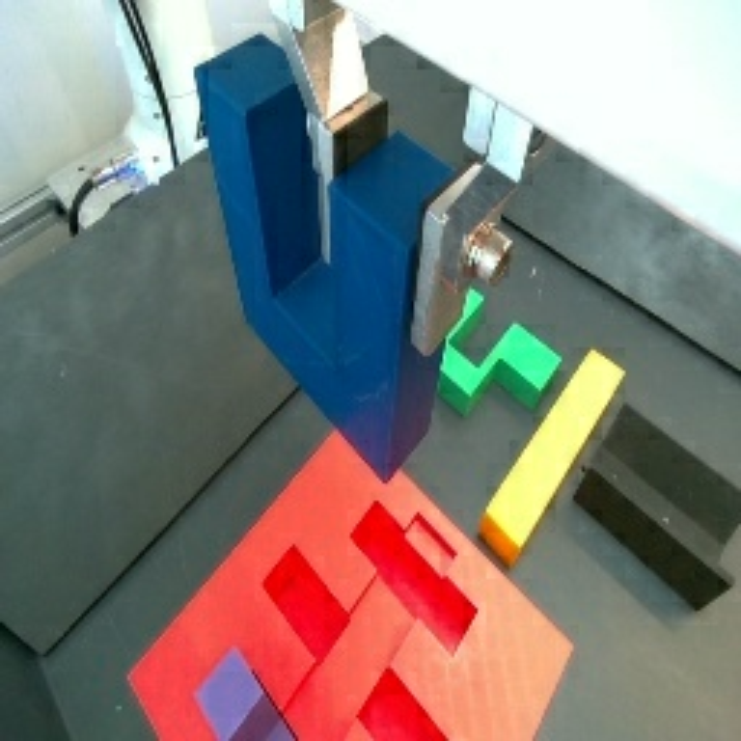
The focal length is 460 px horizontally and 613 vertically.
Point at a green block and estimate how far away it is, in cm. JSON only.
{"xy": [522, 363], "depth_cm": 48.5}
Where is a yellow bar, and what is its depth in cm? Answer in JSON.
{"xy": [510, 519], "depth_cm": 39.4}
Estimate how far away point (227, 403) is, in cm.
46.1
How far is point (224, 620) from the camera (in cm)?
34.1
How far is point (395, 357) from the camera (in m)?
0.154
